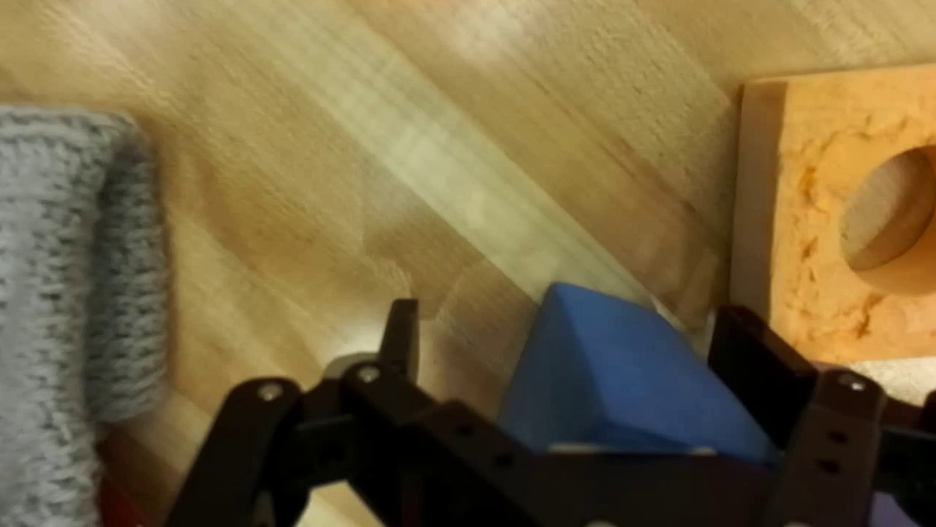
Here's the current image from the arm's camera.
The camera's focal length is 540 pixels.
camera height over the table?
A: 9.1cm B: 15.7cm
B: 15.7cm
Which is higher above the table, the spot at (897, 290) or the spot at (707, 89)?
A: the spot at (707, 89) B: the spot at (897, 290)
B: the spot at (897, 290)
